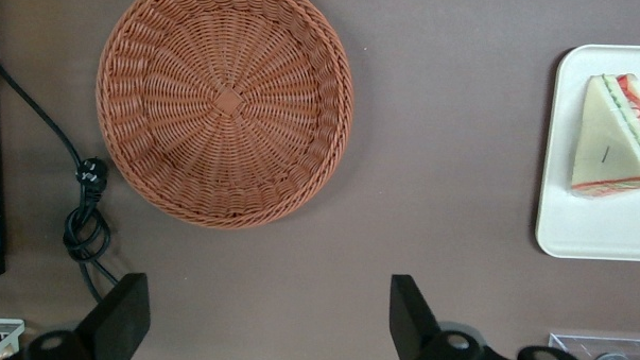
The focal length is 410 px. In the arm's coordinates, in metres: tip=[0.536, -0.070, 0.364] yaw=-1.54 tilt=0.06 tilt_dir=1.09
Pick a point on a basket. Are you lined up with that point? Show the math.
Basket: pixel (226, 82)
Spot straight below the gripper: (306, 154)
Offset right in the picture ≈ -0.095 m
Offset up in the picture ≈ 0.087 m
Picture right, in the arm's axes = (cos(yaw), sin(yaw)) = (cos(-1.54), sin(-1.54)) = (0.031, -1.000)
Picture up, in the arm's axes = (-sin(yaw), cos(yaw)) = (1.000, 0.031)
Move = offset right × picture right + offset up × picture up = -0.095 × (0.031, -1.000) + 0.087 × (1.000, 0.031) = (0.084, 0.098) m
Target = tip + move = (0.536, -0.070) + (0.084, 0.098) = (0.620, 0.028) m
Length of the move = √(0.084² + 0.098²) = 0.129 m
Lined up (within 0.02 m)? 0.129 ≥ 0.02, so no
